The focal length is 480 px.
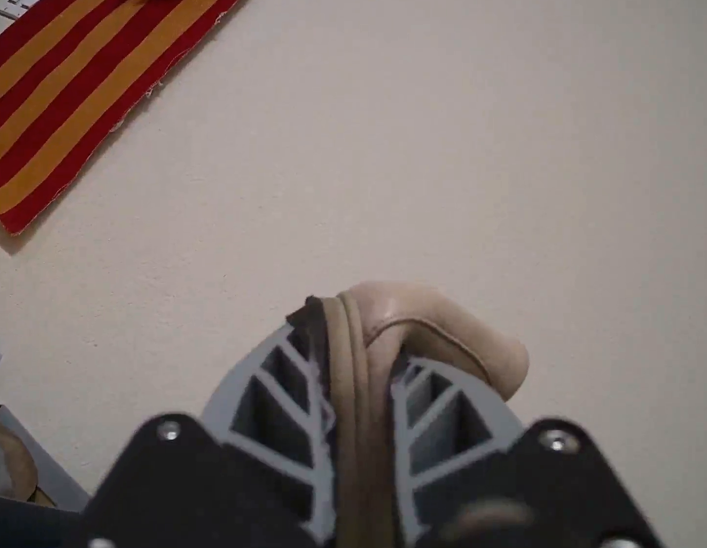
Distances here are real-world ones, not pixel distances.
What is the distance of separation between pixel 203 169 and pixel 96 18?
0.371 m

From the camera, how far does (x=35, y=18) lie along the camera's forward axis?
684 millimetres

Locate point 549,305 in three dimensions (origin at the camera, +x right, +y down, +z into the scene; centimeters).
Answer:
(20.3, 3.5, 49.0)

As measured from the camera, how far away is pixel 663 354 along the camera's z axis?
0.462 metres

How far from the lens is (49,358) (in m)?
0.512

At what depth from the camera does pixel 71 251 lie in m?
0.554

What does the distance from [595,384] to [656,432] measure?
0.245 feet

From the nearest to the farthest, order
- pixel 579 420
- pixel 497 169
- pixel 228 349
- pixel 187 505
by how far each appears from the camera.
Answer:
pixel 187 505
pixel 579 420
pixel 228 349
pixel 497 169

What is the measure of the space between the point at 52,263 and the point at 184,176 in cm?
19.1

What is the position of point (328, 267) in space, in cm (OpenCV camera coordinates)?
(-2.8, -0.6, 52.4)

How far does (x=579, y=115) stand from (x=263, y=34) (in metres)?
0.456

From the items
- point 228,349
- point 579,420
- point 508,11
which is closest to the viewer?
point 579,420

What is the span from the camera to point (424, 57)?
61.5cm

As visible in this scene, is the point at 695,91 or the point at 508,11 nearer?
the point at 695,91

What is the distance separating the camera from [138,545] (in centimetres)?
6.2

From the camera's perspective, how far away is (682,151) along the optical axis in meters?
0.535

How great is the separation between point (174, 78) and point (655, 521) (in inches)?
30.38

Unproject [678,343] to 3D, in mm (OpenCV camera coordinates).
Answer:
(335, 78, 464)

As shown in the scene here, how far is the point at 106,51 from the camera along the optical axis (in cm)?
65.5

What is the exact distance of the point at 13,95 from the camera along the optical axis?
2.111 feet

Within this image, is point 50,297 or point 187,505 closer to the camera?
point 187,505

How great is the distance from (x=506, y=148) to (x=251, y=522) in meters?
0.561

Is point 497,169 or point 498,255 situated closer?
point 498,255
